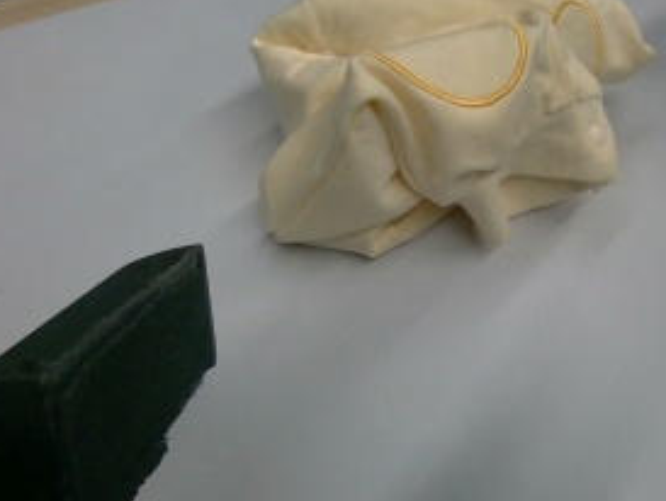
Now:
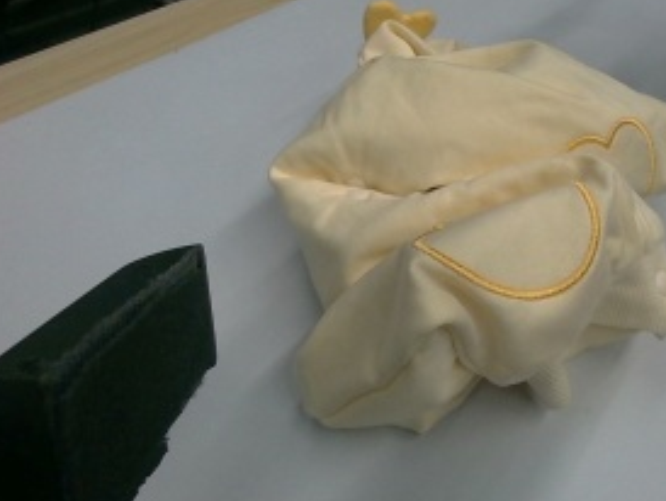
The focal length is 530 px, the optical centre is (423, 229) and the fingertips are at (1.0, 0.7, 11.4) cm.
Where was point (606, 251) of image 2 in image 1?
[536, 83]
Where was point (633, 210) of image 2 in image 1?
[566, 59]
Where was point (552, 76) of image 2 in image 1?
out of view
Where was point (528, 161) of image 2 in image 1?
[475, 18]
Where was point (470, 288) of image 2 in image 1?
[402, 81]
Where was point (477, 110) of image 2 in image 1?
out of view
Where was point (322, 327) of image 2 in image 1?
[283, 150]
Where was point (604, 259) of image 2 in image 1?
[532, 87]
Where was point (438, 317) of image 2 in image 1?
[369, 93]
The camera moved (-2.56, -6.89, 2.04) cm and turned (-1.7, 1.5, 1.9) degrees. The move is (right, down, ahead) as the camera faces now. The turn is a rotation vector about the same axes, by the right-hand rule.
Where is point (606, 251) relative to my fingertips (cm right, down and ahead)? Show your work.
Same point in image 1: (536, 83)
Lens distortion: small
With the camera's turn undone = (536, 83) rotated by (1.7, -1.5, -1.9) degrees = (517, 63)
Shift in y = 63 − 251 = -188 px
Pixels from centre = 63 − 229 = -166 px
Depth = (focal length × move down − pixels from centre × move ahead) / shift = (530 × (-6.89) − (-166) × 2.04) / (-188) = (-3651.7 − (-338.64)) / (-188) = -3313.06 / (-188) = 17.6 cm
Right of the camera = (x − centre x) × depth / focal length = (606 − 423) × 17.6 / 530 = 6.1 cm
Down from the camera = (y − centre y) × depth / focal length = (251 − 229) × 17.6 / 530 = 0.7 cm
From the fingertips = (right, down, depth) − fingertips = (6.1, 0.7, 17.6) − (1.0, 0.7, 11.4) = (5.1, 0.0, 6.2) cm
Would closing now pinch that exact spot? no
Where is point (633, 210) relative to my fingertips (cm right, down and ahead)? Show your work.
Same point in image 1: (566, 59)
Lens distortion: small
With the camera's turn undone = (566, 59) rotated by (1.7, -1.5, -1.9) degrees = (547, 38)
Shift in y = 38 − 210 = -172 px
Pixels from centre = 38 − 229 = -191 px
Depth = (focal length × move down − pixels from centre × move ahead) / shift = (530 × (-6.89) − (-191) × 2.04) / (-172) = (-3651.7 − (-389.64)) / (-172) = -3262.06 / (-172) = 19.0 cm
Right of the camera = (x − centre x) × depth / focal length = (633 − 423) × 19.0 / 530 = 7.5 cm
Down from the camera = (y − centre y) × depth / focal length = (210 − 229) × 19.0 / 530 = -0.7 cm
From the fingertips = (right, down, depth) − fingertips = (7.5, -0.7, 19.0) − (1.0, 0.7, 11.4) = (6.5, -1.4, 7.6) cm
Would closing now pinch that exact spot? no
